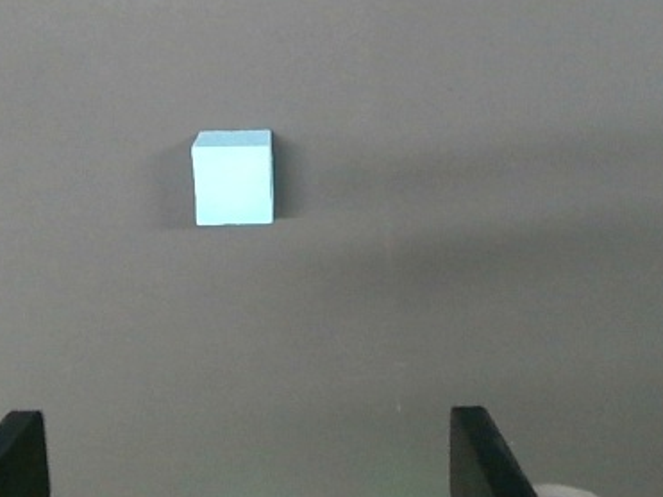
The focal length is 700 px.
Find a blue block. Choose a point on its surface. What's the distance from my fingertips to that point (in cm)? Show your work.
Where the fingertips would meet: pixel (251, 453), depth ≈ 16.4 cm
Blue block: pixel (231, 158), depth ≈ 51.7 cm
Ahead = object depth − fingertip depth = 51.7 − 16.4 = 35.3 cm
Right of the fingertips ≈ -3.7 cm
Down from the fingertips ≈ -8.7 cm
Straight-line distance = √(ahead² + right² + down²) = √(35.3² + (-3.7)² + (-8.7)²) = 36.5 cm
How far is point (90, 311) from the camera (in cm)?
61.2
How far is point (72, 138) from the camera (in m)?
0.571
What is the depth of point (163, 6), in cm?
54.3
